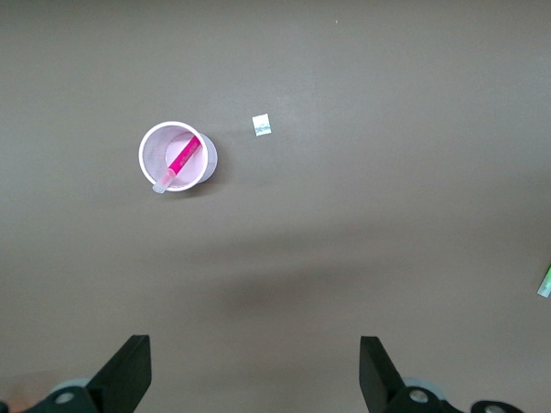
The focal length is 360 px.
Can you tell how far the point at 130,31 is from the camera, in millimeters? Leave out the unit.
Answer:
524
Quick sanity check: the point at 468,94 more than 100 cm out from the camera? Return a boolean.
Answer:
False
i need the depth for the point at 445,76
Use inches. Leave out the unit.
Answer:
21.0
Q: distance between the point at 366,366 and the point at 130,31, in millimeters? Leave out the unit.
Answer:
562
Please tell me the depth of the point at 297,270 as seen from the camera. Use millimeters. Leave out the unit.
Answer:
572
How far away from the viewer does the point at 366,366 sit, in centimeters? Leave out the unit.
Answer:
13.7
